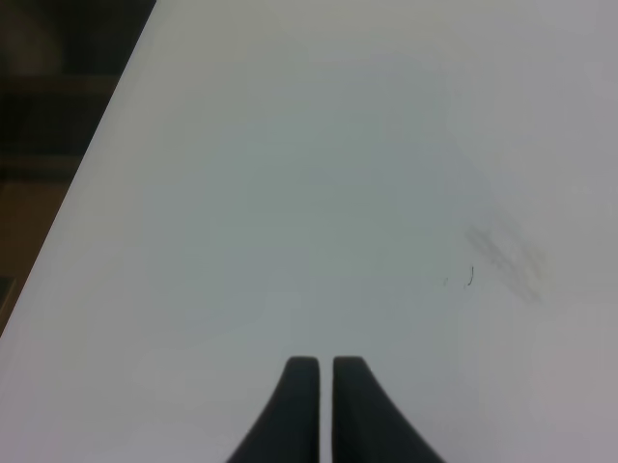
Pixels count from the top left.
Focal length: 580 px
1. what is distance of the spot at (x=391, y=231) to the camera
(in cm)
38.8
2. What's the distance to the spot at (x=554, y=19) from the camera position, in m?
0.471
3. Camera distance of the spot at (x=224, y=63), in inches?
19.4
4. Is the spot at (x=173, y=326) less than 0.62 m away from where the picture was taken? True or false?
True
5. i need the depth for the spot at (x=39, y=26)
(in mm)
1400
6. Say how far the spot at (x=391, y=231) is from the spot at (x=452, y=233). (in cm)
3.9
